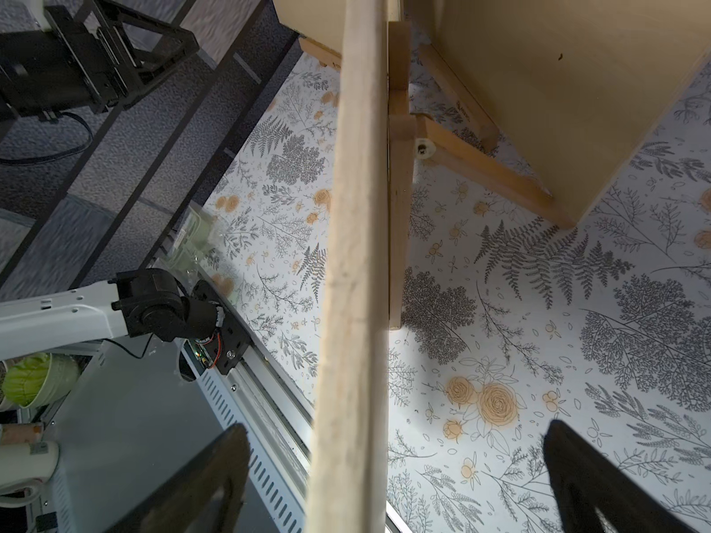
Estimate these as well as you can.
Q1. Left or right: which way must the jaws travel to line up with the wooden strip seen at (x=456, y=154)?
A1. right

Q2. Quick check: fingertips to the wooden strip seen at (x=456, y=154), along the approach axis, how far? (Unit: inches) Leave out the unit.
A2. 6.8

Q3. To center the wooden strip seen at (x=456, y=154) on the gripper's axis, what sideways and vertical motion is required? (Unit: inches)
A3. right by 1.8 and up by 2.3

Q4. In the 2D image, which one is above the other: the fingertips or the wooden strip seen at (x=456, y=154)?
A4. the wooden strip seen at (x=456, y=154)

